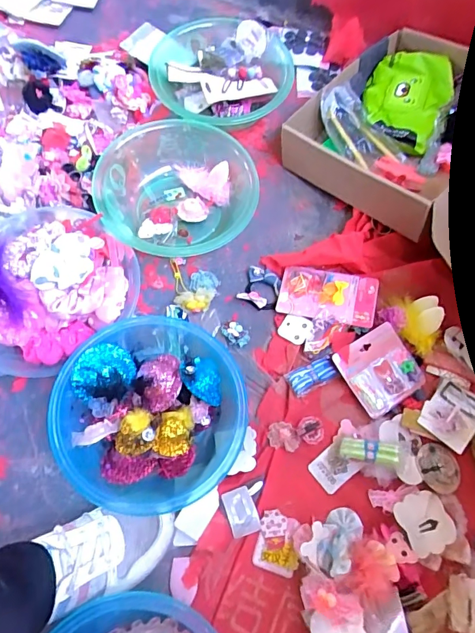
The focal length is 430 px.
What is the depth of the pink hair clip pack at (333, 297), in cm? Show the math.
Edges: (280, 287), (376, 305)
Actual size ≈ 14.1 cm
Apparent size = √((376 − 280)² + (305 − 287)²) = 98 px
Depth = focal length × actual size ÷ apparent size = 430 × 14.1 ÷ 98 = 61.9 cm
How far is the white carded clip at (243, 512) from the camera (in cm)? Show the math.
Edges: (235, 488), (250, 534)
Actual size ≈ 6.0 cm
Apparent size = √((250 − 235)² + (534 − 488)²) = 48 px
Depth = focal length × actual size ÷ apparent size = 430 × 6.0 ÷ 48 = 53.8 cm
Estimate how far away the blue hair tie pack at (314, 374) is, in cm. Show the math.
Edges: (289, 387), (333, 363)
Actual size ≈ 6.9 cm
Apparent size = √((333 − 289)² + (387 − 363)²) = 50 px
Depth = focal length × actual size ÷ apparent size = 430 × 6.9 ÷ 50 = 59.3 cm
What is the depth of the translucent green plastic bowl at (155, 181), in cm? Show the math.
Edges: (91, 188), (260, 188)
Actual size ≈ 26.0 cm
Apparent size = 260 − 91 = 169 px
Depth = focal length × actual size ÷ apparent size = 430 × 26.0 ÷ 169 = 66.2 cm
